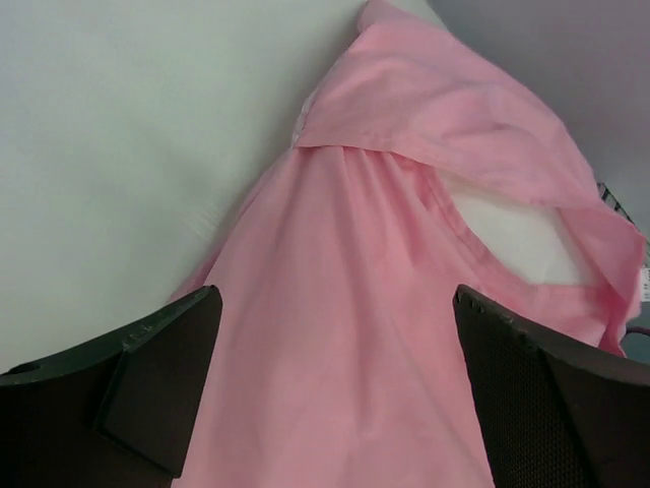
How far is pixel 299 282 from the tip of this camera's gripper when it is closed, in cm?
11.6

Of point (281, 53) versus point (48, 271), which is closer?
point (48, 271)

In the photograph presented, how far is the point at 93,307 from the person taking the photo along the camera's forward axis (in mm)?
274

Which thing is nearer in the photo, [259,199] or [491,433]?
[491,433]

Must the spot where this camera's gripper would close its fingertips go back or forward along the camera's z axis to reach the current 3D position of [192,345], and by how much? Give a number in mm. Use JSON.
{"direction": "back", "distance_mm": 28}

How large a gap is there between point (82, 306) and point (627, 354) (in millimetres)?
649

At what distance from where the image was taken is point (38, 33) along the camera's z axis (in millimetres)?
276

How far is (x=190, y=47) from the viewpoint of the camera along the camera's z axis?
32.1 cm

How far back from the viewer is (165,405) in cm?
10.4

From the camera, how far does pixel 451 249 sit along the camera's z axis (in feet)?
1.045

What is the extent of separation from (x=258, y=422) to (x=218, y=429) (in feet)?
0.076

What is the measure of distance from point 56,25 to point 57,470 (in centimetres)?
32.5

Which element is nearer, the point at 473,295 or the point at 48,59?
the point at 473,295

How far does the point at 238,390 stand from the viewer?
23.9 cm

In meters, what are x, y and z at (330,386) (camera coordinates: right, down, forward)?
(0.000, 0.092, 0.256)

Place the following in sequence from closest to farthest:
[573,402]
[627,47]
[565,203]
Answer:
[573,402]
[565,203]
[627,47]

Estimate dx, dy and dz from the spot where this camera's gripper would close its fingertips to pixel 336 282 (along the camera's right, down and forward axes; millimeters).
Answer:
(3, 6, 121)

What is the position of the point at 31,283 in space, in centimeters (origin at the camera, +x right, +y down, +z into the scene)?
(-19.8, 2.5, 26.0)

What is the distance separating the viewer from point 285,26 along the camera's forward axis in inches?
14.21

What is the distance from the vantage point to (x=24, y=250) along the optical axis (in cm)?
26.0

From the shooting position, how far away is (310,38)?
37.1 centimetres

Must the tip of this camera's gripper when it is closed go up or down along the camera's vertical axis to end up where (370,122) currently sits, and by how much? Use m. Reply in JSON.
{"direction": "up", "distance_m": 0.109}

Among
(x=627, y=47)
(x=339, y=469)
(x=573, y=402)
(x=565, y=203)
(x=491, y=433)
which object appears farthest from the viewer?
(x=627, y=47)

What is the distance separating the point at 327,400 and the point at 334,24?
1.116 ft

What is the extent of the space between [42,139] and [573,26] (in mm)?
525

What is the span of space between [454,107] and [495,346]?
0.824ft

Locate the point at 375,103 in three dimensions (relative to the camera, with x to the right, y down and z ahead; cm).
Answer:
(3.3, -10.4, 29.0)
